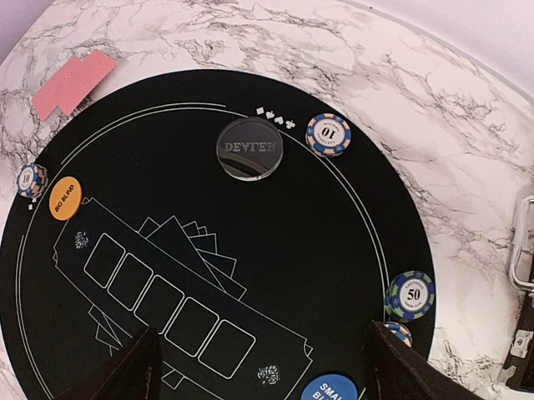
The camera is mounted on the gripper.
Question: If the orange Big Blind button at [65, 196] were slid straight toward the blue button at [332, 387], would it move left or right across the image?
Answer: Right

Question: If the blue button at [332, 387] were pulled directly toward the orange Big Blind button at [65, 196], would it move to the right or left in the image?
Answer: Left

